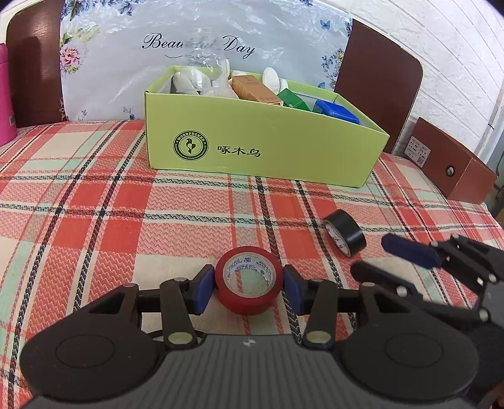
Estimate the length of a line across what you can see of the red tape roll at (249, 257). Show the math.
Real size ≈ 4.6 cm
Edges: (249, 246), (249, 315)
Size in the image = 315 − 246 = 69 px
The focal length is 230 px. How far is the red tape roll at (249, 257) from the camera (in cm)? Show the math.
Depth = focal length × real size / size in the image = 230 × 4.6 / 69 = 15.3 cm
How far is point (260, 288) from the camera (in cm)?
15.3
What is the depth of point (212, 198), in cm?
22.4
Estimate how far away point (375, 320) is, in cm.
6.3
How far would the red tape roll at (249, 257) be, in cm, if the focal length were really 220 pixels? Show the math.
Depth = focal length × real size / size in the image = 220 × 4.6 / 69 = 14.7 cm
